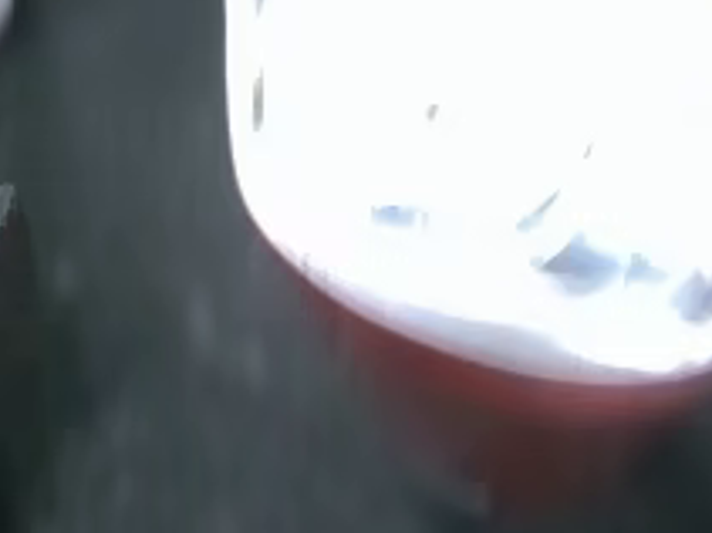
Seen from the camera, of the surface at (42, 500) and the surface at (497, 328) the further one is the surface at (42, 500).
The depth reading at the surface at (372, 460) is 0.218 m.
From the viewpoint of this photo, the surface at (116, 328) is 0.233 m away.
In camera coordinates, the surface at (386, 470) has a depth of 0.217 m.
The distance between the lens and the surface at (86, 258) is 0.239 m.
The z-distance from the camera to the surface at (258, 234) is 0.235 m.
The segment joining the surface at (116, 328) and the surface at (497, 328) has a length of 0.163 m.
